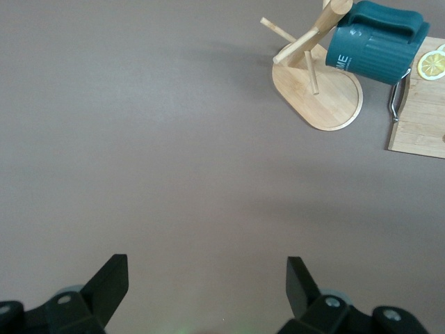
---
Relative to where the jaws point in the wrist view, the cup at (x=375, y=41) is 0.202 metres up.
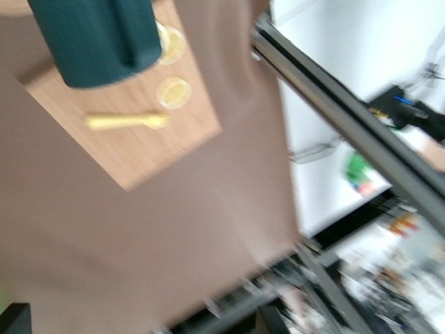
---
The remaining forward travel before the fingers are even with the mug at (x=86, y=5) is 0.067 metres.
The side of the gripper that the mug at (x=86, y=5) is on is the left.
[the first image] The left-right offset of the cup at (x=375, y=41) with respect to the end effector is 0.191 metres right.
